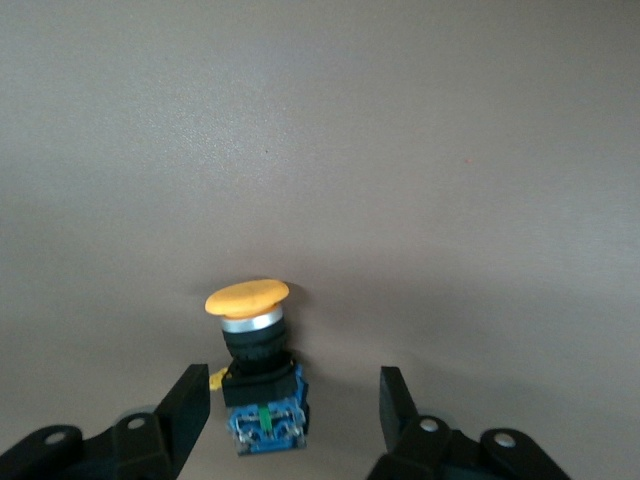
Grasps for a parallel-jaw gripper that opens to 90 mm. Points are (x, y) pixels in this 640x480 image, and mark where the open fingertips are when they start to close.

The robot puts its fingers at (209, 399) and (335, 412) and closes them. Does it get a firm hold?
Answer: Yes

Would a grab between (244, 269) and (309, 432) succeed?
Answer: Yes

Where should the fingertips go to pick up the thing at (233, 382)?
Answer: [[201, 365], [319, 347]]

